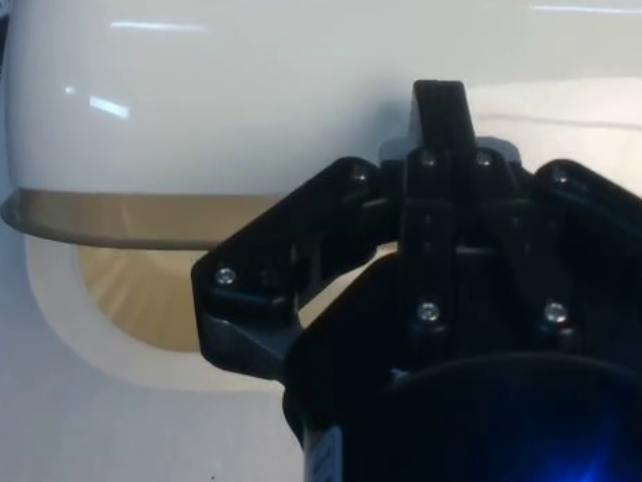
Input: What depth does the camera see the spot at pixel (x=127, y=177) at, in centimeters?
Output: 27
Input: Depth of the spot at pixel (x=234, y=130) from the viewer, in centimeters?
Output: 27
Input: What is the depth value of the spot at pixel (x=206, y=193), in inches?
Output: 11
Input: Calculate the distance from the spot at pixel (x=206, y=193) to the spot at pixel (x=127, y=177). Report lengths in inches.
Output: 1
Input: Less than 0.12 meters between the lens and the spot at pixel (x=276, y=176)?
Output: no
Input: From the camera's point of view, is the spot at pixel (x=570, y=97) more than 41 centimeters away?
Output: no
